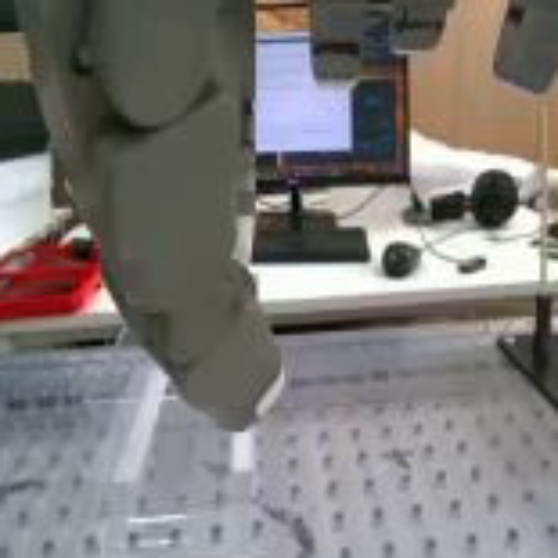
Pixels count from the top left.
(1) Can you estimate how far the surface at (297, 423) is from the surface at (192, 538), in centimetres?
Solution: 11.4 centimetres
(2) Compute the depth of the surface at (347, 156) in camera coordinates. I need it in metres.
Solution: 1.105 metres
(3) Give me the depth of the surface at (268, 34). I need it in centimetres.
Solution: 109.7 centimetres
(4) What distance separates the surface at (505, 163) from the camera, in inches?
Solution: 48.8 inches
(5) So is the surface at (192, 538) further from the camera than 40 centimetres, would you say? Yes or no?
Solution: no
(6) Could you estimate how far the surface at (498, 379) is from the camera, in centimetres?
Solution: 42.5 centimetres
